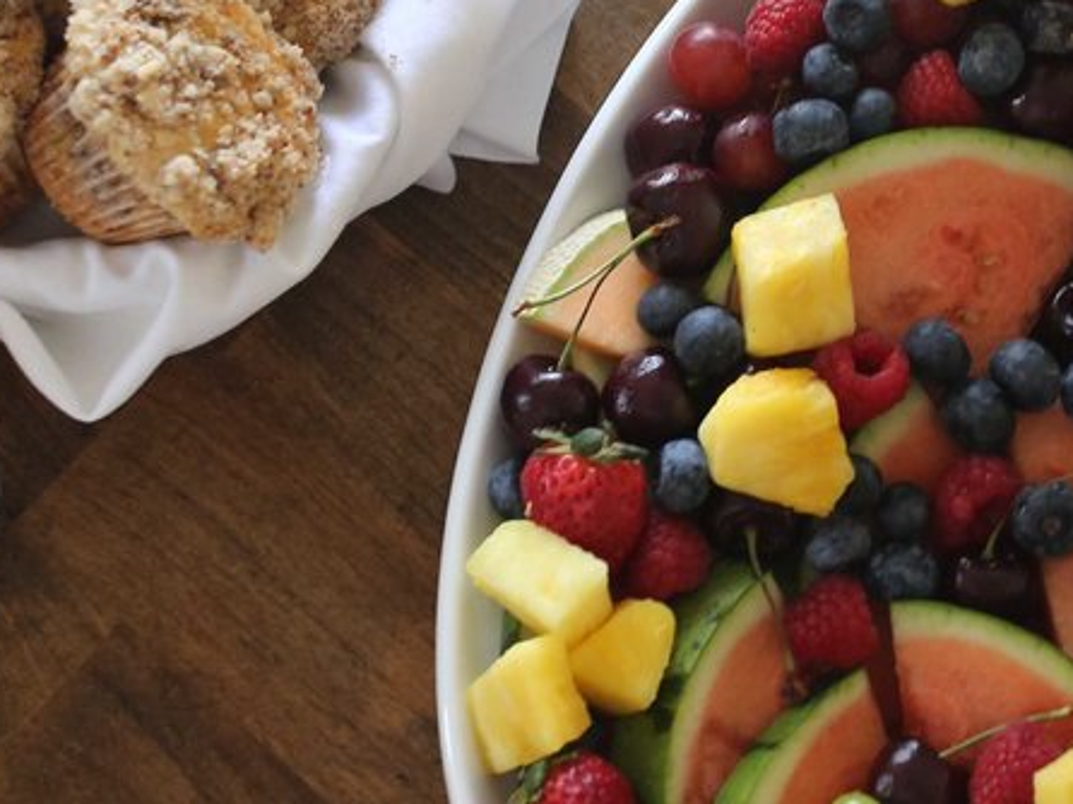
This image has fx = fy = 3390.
The scene depth at the coffee cake muffin at (174,111) is 855 mm.
The width across the coffee cake muffin at (174,111) works out to 72 mm.
